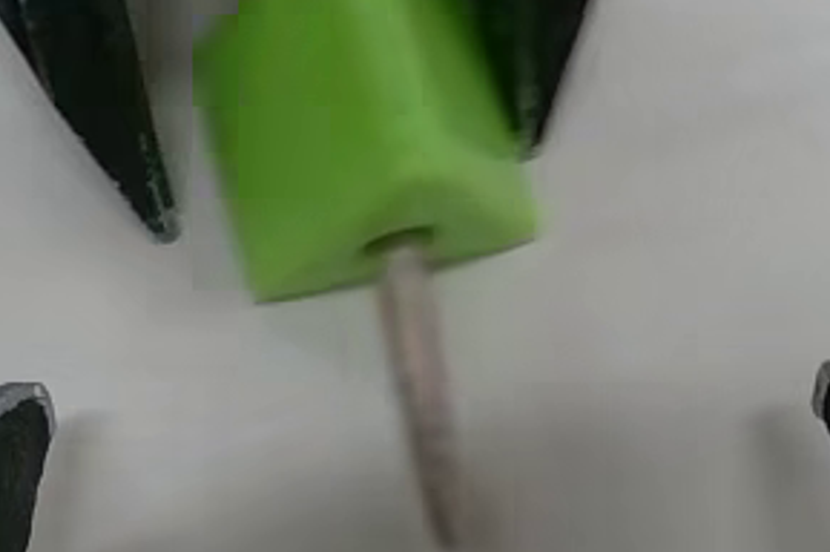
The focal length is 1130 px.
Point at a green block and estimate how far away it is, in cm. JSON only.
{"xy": [360, 122], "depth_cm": 10.0}
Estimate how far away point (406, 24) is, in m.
0.100
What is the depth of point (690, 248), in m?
0.117
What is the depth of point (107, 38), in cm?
10.2
